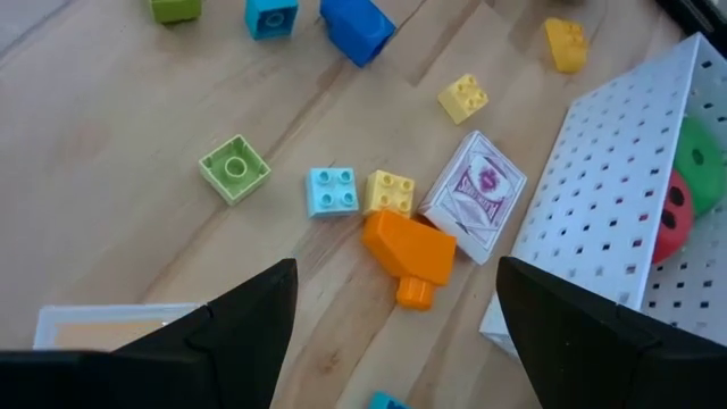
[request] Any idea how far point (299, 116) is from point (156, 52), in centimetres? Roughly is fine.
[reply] 10
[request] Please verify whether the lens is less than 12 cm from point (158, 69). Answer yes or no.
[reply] No.
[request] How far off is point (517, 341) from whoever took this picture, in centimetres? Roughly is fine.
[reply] 9
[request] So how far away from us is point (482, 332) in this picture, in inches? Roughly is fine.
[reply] 12
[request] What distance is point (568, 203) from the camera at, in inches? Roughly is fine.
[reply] 12
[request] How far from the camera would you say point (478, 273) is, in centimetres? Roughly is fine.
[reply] 31
